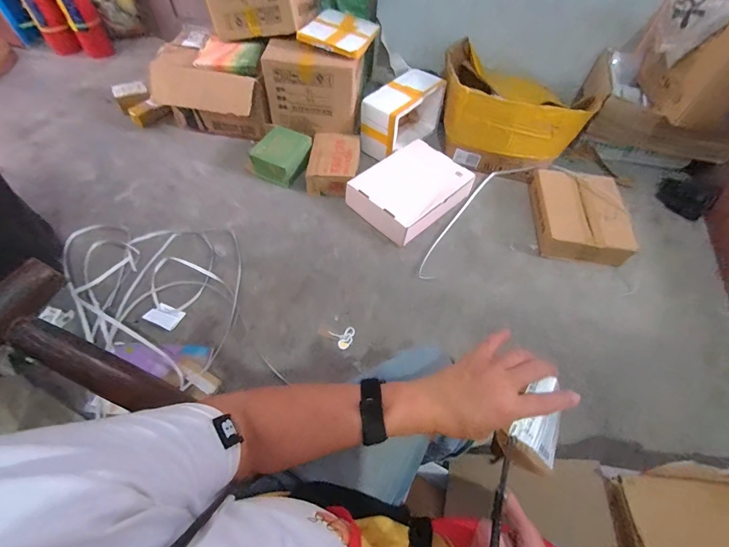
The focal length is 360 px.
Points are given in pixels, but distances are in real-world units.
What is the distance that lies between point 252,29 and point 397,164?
0.691 meters

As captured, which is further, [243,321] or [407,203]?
[407,203]

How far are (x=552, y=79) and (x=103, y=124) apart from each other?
1802 mm

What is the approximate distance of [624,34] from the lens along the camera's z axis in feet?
4.368

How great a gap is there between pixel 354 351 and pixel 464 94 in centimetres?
96.2

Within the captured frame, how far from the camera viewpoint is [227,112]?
4.132 feet

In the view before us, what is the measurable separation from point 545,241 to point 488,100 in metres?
0.526

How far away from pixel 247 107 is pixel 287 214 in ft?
1.343

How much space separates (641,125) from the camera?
1.296 meters

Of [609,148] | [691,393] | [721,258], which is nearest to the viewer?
[691,393]

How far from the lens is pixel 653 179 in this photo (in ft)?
4.604

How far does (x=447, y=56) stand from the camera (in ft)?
4.747

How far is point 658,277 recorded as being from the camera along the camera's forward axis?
108.2 centimetres

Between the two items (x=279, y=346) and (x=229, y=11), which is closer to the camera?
(x=279, y=346)

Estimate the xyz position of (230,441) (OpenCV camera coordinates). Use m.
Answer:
(-0.103, 0.129, 0.275)

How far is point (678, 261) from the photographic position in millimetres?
1071

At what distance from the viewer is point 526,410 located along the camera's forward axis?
35.2cm

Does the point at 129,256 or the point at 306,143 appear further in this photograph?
the point at 306,143

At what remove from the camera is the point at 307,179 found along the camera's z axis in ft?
4.080

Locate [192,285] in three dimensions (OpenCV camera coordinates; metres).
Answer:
(-0.518, 0.035, 1.074)

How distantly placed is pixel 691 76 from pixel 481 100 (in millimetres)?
626

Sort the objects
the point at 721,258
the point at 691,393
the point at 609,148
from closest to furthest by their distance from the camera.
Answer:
1. the point at 691,393
2. the point at 721,258
3. the point at 609,148

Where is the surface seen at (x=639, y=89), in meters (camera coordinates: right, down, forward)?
(0.974, -0.653, 1.266)
